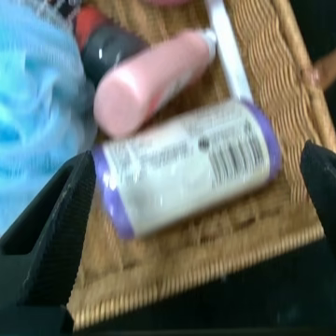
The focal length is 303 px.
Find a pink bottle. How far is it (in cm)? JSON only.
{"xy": [152, 79], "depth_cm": 18.3}
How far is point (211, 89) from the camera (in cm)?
25.2
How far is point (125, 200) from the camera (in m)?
0.183
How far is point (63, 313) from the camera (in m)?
0.062
